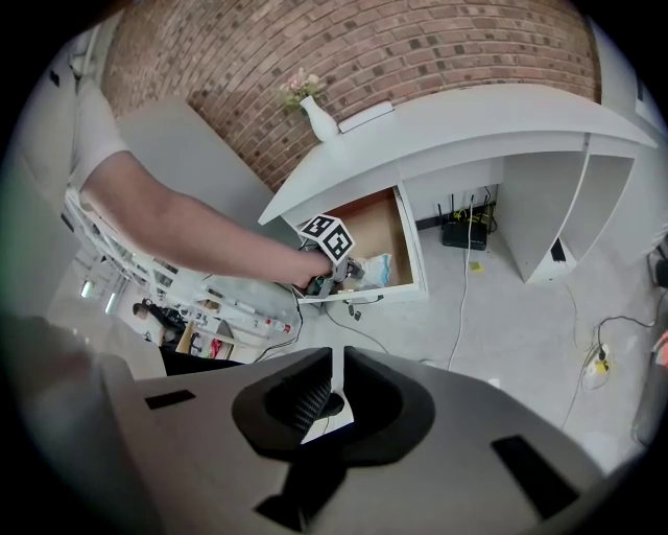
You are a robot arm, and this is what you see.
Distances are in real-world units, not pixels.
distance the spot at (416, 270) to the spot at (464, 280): 25.6 inches.
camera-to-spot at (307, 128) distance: 25.7 inches.
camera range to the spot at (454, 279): 29.4 inches.
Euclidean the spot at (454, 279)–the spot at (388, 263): 23.1 inches.
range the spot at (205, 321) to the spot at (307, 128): 99.5 inches.
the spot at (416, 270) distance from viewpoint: 12.7 inches.
